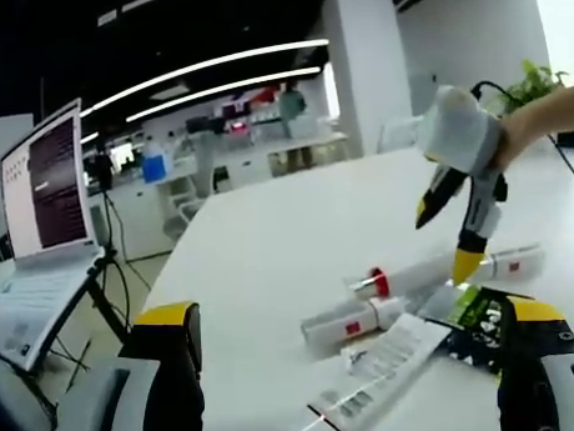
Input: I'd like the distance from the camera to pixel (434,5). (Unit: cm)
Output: Pixel (434,5) sits about 197.0 cm away.
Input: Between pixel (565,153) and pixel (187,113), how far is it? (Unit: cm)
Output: Straight line: 588.4 cm.
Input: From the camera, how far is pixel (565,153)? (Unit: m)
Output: About 0.539 m.
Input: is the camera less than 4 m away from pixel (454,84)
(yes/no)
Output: yes
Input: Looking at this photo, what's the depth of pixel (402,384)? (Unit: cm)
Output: I'd estimate 18.4 cm.
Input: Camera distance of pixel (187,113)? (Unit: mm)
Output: Estimated at 5086 mm.
